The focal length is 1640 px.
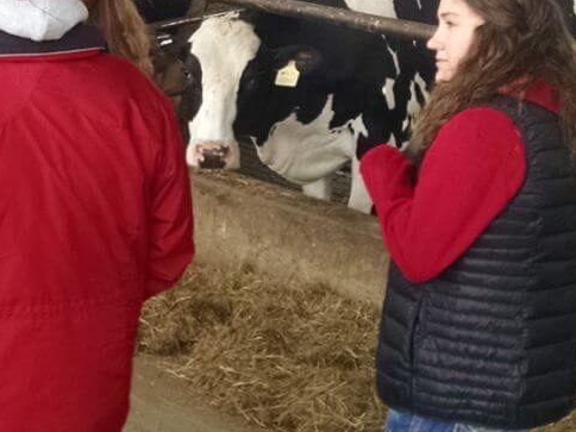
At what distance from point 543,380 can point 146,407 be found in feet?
6.63

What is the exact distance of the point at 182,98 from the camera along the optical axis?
27.2ft

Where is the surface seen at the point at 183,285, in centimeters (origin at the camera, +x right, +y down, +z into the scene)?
(-34, 23, 550)

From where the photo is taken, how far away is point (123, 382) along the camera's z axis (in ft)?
8.81

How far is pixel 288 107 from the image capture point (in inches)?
228

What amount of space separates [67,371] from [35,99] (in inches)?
16.9

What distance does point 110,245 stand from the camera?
8.52 ft

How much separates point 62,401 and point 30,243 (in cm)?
25

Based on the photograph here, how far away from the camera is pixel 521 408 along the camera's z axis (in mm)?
2901

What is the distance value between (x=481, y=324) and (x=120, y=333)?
626 millimetres

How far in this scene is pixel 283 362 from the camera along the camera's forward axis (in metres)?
4.95

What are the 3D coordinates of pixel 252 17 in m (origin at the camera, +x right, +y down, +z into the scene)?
(-0.12, -0.68, 5.73)

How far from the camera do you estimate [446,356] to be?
289 cm

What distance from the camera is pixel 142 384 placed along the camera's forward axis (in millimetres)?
4904

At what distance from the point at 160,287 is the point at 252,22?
3045 millimetres

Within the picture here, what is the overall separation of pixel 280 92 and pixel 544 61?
2.79 meters

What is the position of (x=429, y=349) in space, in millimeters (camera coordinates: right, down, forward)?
(230, 224, 2911)

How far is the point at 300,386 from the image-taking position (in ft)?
15.8
